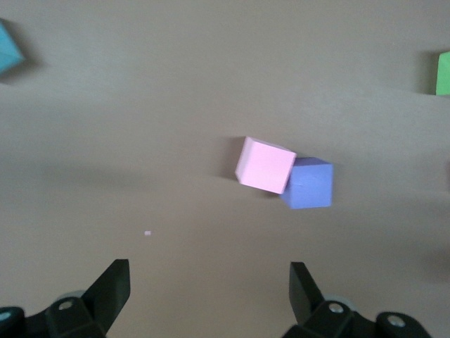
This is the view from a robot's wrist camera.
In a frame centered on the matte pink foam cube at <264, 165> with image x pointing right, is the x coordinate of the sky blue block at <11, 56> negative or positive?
Negative

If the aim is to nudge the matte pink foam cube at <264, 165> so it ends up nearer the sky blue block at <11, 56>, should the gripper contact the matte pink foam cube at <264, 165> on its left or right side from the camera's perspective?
Right

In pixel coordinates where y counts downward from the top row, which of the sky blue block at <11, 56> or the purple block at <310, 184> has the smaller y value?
The sky blue block

